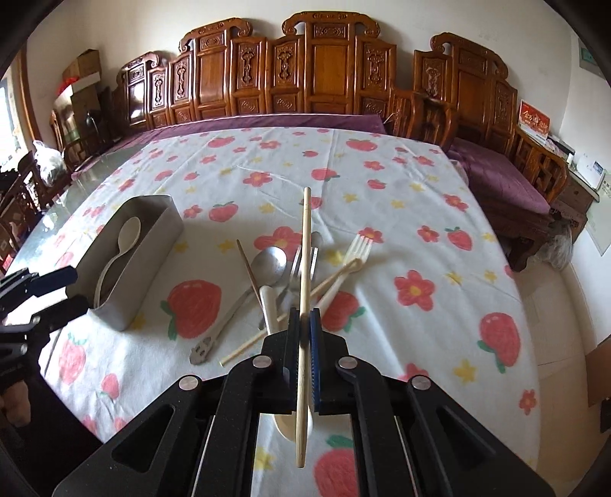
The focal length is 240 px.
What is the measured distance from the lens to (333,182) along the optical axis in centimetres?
40.8

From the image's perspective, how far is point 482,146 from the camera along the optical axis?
0.965 metres

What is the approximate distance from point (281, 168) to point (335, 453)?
18.42 inches

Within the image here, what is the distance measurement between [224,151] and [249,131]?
14.5 cm

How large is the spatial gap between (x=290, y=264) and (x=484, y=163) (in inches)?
38.68

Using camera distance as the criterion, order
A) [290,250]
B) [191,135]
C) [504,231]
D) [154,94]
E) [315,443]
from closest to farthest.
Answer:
[315,443]
[290,250]
[191,135]
[504,231]
[154,94]

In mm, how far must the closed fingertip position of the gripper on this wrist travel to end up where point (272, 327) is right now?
108

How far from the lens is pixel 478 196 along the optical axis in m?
0.659

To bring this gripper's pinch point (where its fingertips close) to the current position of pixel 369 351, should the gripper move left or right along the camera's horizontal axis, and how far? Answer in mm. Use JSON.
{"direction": "right", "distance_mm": 64}

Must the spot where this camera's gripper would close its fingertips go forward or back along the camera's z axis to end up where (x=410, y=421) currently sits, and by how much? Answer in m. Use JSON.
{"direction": "back", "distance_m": 0.072}

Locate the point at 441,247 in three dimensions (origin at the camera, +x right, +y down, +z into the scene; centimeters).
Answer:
(20.1, -1.6, 30.4)

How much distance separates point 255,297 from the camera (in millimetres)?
260

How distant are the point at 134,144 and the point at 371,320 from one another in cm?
160.6

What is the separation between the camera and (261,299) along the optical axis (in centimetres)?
24.5

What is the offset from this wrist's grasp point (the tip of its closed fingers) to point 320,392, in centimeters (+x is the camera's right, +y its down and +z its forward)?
(0.4, 0.8, -6.0)

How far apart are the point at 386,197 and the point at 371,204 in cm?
3.9

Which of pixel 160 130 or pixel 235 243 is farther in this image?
pixel 160 130

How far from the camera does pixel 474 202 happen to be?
0.382 m

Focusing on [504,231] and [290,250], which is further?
[504,231]

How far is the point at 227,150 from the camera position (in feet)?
1.755

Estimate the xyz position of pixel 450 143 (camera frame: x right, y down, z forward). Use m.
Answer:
(0.495, -0.387, 0.614)

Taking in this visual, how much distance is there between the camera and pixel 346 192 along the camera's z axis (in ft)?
1.280

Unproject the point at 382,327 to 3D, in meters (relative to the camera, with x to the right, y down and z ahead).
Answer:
(0.083, 0.073, 0.231)

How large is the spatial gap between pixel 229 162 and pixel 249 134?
0.585 feet

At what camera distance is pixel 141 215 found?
341mm

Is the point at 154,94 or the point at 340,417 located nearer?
the point at 340,417

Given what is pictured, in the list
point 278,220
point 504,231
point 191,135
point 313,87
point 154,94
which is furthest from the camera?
point 154,94
